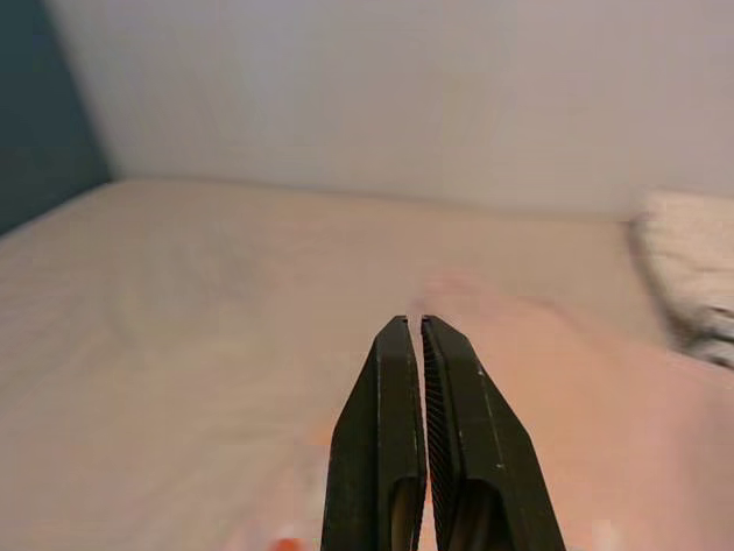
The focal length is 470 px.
What's the z-distance of the point at x=287, y=485 from the camera?
39.7 centimeters from the camera.
camera to the point at x=552, y=517 distance pls
About 6.4 centimeters from the camera.
What's the camera's distance to the point at x=269, y=531?
Estimated at 35.6 centimeters.
